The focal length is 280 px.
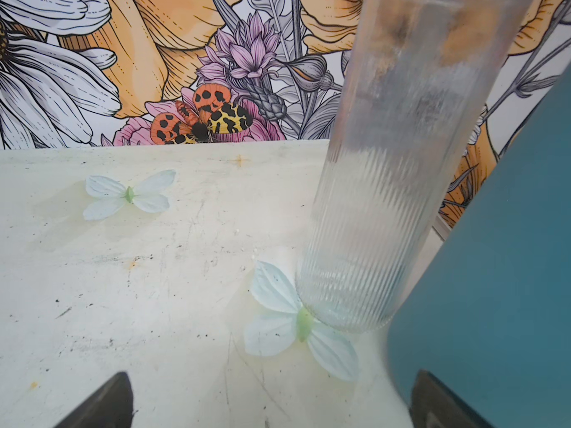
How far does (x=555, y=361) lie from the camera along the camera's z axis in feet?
0.375

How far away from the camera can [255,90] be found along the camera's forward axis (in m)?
0.416

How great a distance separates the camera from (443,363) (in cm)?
15.3

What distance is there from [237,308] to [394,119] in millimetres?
169

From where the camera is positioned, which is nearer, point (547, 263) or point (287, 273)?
point (547, 263)

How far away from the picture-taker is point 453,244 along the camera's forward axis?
5.82 inches

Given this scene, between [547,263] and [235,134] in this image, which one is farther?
[235,134]

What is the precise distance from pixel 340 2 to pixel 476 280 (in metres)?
0.371

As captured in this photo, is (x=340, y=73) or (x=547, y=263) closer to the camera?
(x=547, y=263)

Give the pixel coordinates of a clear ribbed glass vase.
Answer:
[399, 155]

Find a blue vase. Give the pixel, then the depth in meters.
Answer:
(552, 243), 0.104 meters

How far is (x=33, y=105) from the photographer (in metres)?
0.366

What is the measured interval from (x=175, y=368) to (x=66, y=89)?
0.375 metres

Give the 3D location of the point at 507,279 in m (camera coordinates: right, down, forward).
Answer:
(0.091, 0.026, 0.119)

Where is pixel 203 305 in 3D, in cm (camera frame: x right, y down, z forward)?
(-6.7, 7.0, 22.3)

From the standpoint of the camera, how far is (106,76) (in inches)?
14.35

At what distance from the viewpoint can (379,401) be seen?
18.5 centimetres

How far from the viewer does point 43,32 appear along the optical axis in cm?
32.5

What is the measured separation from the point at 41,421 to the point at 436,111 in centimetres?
27.0
